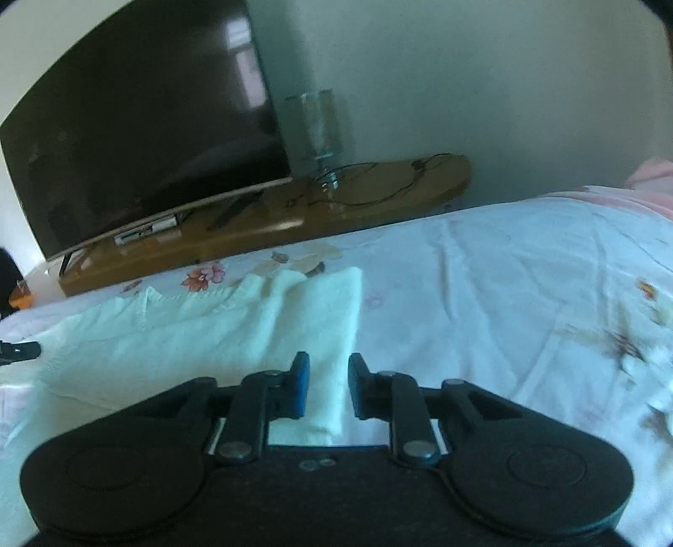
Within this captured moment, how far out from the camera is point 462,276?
0.872 ft

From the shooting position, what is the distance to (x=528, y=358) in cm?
17.6

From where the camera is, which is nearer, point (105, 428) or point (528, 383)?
point (105, 428)

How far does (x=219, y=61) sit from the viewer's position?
58.1cm

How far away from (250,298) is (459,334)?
19.5cm

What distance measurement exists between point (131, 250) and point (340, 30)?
37.24 inches

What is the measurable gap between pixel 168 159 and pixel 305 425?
81.8 cm

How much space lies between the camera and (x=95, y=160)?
0.724 m

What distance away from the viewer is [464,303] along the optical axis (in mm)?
238

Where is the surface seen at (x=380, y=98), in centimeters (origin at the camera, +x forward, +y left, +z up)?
(83.5, -16.6, 56.9)

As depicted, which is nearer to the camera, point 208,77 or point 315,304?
point 315,304

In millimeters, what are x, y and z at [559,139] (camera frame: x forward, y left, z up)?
(803, -837, 519)

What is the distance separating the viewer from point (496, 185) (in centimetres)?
93.9

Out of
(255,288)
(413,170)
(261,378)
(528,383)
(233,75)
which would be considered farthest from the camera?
(413,170)

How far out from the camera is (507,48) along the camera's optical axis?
0.665 m

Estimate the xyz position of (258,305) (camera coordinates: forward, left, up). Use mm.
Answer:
(288, 62, -19)

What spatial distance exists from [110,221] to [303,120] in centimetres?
69.5

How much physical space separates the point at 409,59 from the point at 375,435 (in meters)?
0.994

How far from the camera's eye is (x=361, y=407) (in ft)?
0.321

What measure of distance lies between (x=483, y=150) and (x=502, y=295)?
875 millimetres

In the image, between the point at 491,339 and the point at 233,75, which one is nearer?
the point at 491,339

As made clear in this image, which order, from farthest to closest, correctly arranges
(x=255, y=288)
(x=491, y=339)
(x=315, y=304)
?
1. (x=255, y=288)
2. (x=315, y=304)
3. (x=491, y=339)

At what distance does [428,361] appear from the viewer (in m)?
0.199
